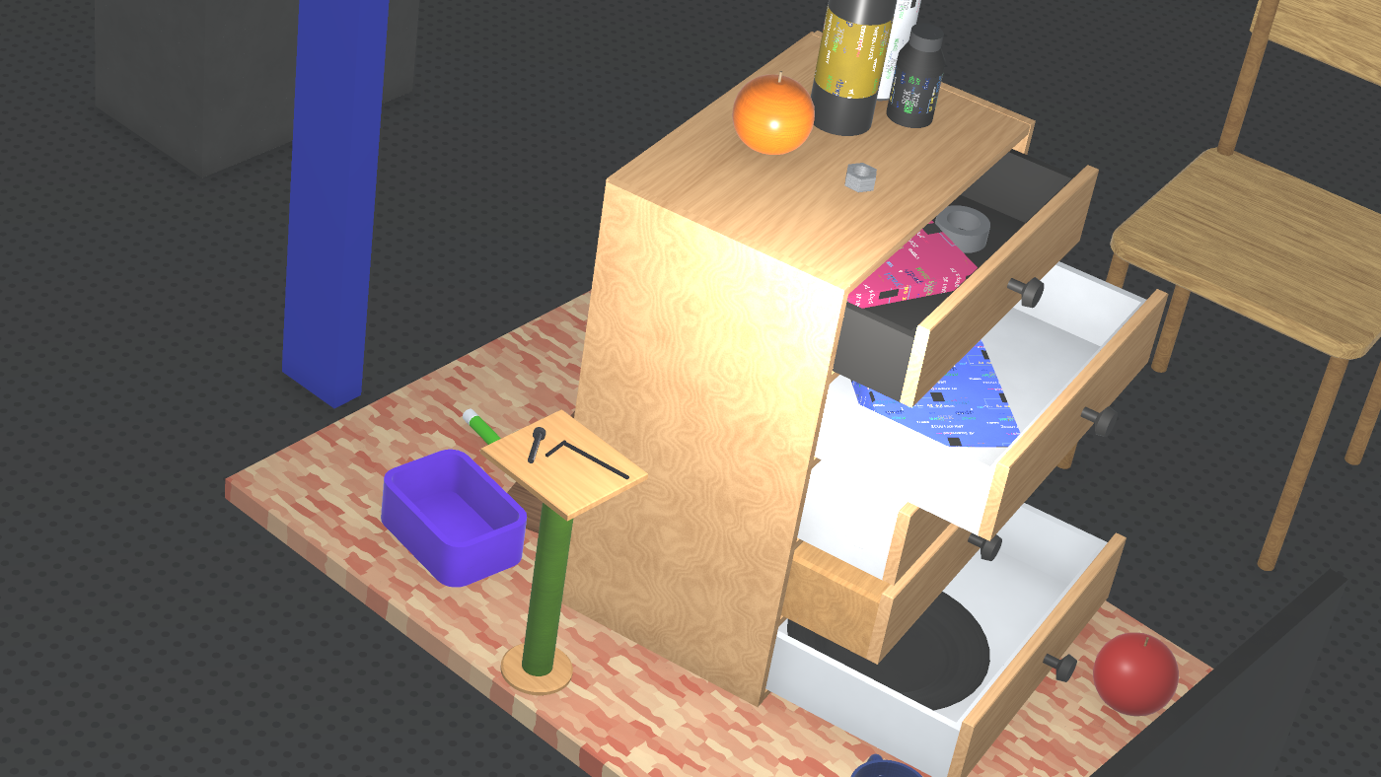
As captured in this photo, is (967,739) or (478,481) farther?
(478,481)

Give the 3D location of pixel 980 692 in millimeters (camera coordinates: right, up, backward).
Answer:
(278, -292, -2423)

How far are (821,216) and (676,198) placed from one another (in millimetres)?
127

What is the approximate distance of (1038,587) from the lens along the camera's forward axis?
256.1 centimetres

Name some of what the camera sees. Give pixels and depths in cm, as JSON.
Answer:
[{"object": "bottle", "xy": [917, 78], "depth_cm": 229.5}, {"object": "nut", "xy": [860, 177], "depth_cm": 221.8}]

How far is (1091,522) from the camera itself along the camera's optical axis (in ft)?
13.654

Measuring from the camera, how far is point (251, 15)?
450.1 cm

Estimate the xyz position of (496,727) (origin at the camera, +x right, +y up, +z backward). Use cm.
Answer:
(-27.7, -48.4, -359.9)

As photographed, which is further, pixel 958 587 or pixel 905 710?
pixel 958 587

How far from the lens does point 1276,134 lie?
208.53 inches

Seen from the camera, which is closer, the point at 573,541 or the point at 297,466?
the point at 573,541

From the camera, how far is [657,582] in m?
2.378

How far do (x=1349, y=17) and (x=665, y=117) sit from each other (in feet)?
4.847

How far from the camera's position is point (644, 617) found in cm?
241.0

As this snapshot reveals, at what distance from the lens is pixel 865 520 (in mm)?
2225

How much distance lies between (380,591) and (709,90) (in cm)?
282.1

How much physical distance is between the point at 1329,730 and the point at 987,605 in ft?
4.918

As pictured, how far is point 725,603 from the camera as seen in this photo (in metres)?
2.343
